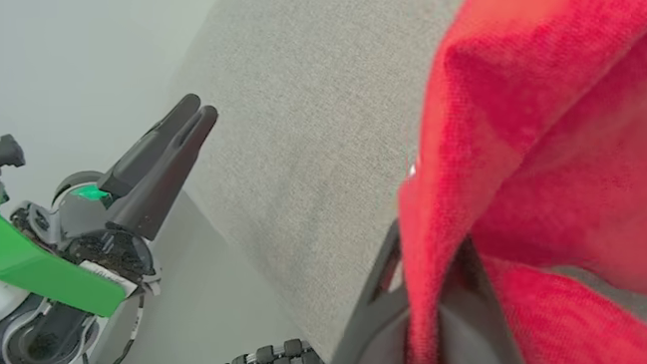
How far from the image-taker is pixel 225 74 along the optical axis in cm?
53.4

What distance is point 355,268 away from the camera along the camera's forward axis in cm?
32.9

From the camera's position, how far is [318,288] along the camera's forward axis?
0.345 metres

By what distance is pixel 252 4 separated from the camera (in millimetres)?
554

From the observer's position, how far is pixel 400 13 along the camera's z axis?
395 mm

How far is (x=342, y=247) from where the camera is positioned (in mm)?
344

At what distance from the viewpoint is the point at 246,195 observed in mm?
440

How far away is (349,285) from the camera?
32.6cm

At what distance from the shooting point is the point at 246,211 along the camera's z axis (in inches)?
16.97
